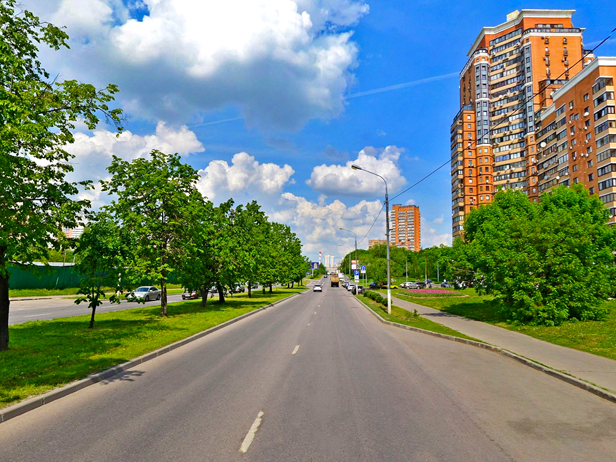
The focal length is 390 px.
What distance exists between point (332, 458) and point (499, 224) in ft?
66.8

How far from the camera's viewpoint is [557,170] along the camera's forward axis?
69.7 metres

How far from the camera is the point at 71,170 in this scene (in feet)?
41.0

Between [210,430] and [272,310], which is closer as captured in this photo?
[210,430]

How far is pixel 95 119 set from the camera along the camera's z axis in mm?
12121

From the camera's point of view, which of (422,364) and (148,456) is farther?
(422,364)

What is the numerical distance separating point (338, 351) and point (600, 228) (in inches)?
793

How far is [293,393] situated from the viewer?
736cm

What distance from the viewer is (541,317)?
17.3 meters

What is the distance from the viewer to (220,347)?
41.8 feet

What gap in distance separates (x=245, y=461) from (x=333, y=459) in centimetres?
104

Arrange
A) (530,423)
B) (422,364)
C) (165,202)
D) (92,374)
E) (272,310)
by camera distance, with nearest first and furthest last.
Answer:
(530,423) → (92,374) → (422,364) → (165,202) → (272,310)

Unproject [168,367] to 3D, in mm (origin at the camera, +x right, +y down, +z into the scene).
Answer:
(-3450, 3376, 9688)

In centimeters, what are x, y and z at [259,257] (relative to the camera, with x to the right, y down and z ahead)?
(-429, 233, 3460)

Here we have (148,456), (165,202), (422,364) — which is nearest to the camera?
(148,456)

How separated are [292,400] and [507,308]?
1562 cm

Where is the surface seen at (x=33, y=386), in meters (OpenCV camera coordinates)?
(-5.18, 2.94, 7.43)

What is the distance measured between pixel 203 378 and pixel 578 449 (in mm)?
6788

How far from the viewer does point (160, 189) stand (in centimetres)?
2245

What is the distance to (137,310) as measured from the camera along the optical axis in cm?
2636

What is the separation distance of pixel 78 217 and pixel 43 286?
39.5 meters

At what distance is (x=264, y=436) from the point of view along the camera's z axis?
208 inches

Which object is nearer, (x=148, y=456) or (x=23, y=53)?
(x=148, y=456)
